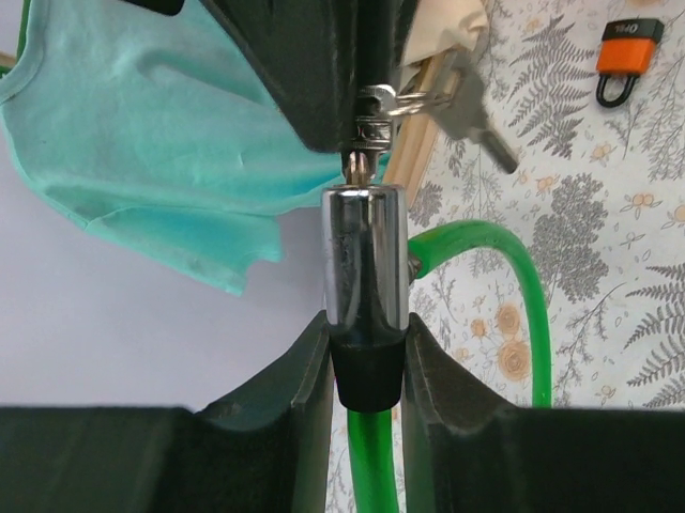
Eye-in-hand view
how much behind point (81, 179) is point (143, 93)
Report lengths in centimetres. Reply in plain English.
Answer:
Point (143, 93) is more remote from the camera than point (81, 179) by 8.2 cm.
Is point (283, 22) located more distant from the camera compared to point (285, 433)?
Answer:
Yes
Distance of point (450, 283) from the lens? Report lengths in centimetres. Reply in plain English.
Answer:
From the lens, point (450, 283) is about 53.3 cm away.
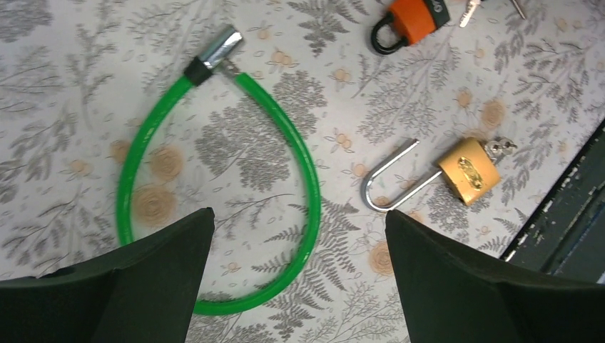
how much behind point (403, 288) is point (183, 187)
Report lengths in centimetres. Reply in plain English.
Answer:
Point (183, 187) is more remote from the camera than point (403, 288) by 16.1 cm.
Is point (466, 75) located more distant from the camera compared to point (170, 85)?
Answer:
Yes
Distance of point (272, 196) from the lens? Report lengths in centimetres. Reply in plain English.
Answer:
From the lens, point (272, 196) is about 29.7 cm away.
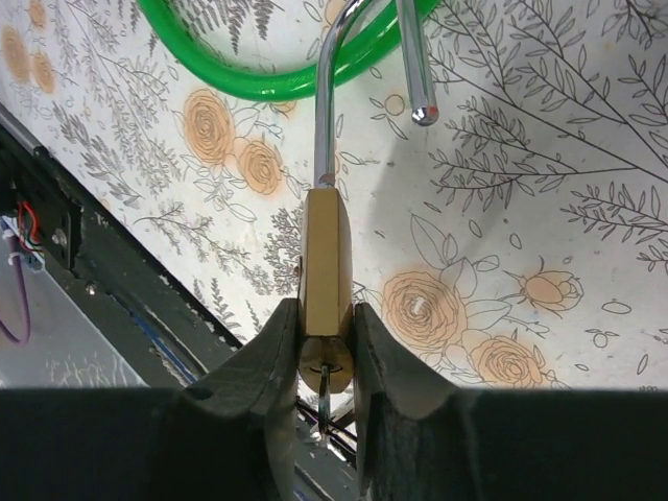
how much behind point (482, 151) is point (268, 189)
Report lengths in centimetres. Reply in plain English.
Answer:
Point (268, 189) is more remote from the camera than point (482, 151) by 6.7 cm.
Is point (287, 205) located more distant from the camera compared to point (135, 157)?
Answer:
No
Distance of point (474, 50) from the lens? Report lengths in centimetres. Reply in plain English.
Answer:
From the lens, point (474, 50) is about 15.4 cm away.
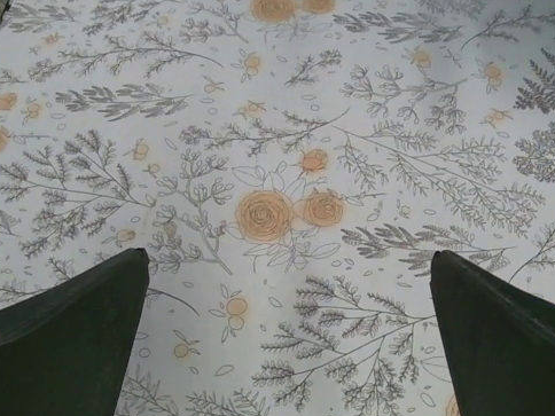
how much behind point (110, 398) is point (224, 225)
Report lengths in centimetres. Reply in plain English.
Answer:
Point (224, 225) is more remote from the camera than point (110, 398) by 21.8 cm.
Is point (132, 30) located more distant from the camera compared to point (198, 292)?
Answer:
Yes
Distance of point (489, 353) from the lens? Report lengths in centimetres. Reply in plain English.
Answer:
From the lens, point (489, 353) is about 10.4 cm away.
